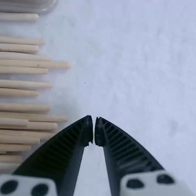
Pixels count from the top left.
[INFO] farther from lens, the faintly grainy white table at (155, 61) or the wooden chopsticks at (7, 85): The faintly grainy white table
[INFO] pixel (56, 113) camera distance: 0.15 meters
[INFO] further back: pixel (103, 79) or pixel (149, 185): Pixel (103, 79)
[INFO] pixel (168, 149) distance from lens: 0.16 meters
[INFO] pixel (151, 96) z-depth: 0.17 meters
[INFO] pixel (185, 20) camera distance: 0.19 meters
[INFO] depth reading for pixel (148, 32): 0.18 meters
